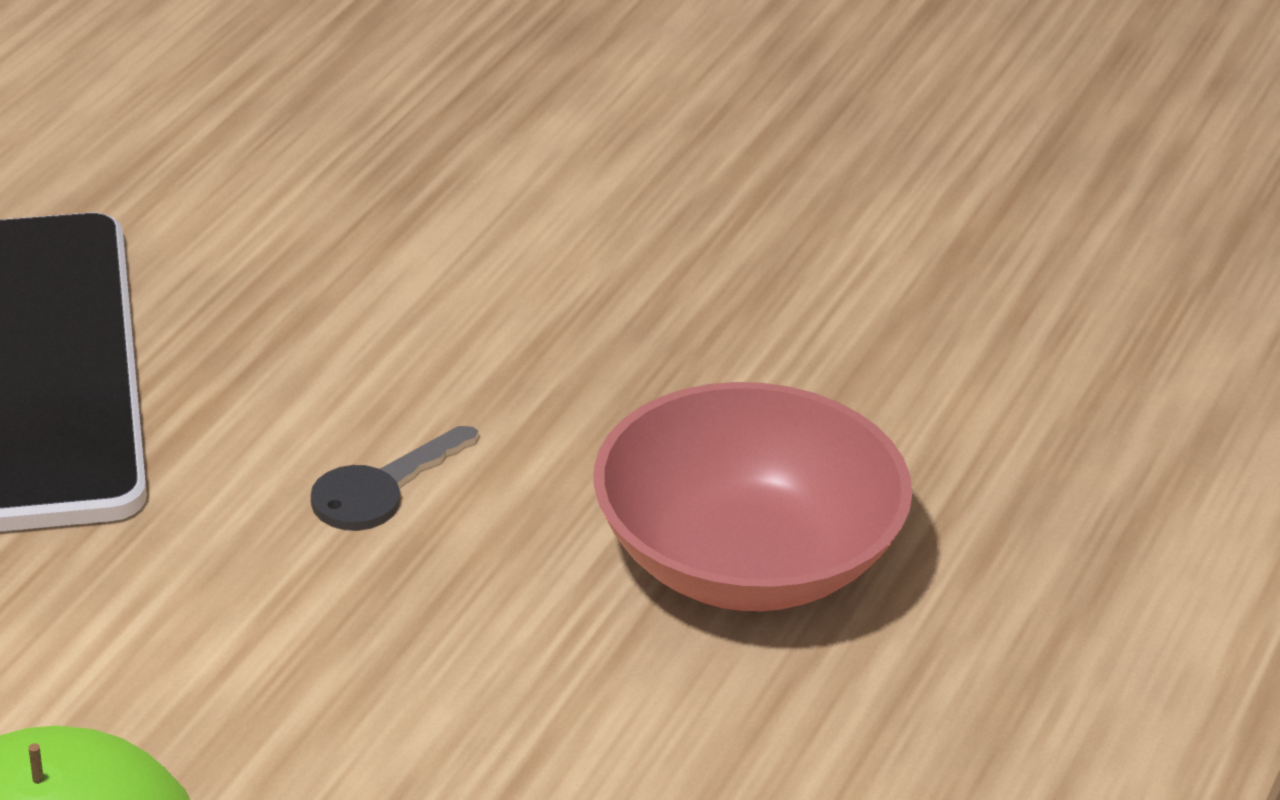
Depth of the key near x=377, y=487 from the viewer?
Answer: 84.4 cm
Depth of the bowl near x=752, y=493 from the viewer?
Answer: 84.6 cm
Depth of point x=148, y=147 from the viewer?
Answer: 98.2 cm
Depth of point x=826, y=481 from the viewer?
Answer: 84.1 cm
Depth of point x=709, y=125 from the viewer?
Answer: 100.4 cm
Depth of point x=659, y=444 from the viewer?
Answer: 84.0 cm
